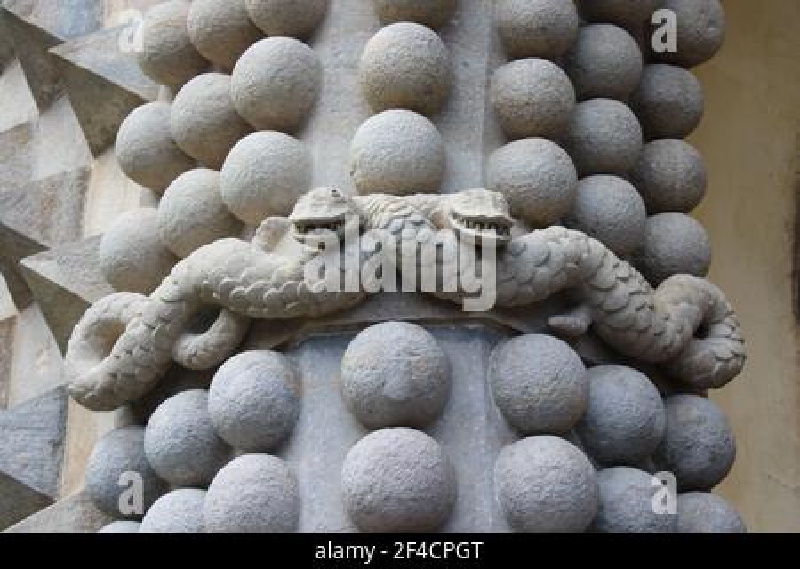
(1) Is the width of the spherical stone ball at (x=399, y=482) above 0.3 meters?
A) No
B) Yes
Solution: A
(2) What is the depth value of the spherical stone ball at (x=399, y=482)?
A) 1.4 meters
B) 2.5 meters
Solution: B
(3) what is distance of the serpent sculpture at (x=285, y=290) to the camera
A) 1.2 meters
B) 2.6 meters
Solution: B
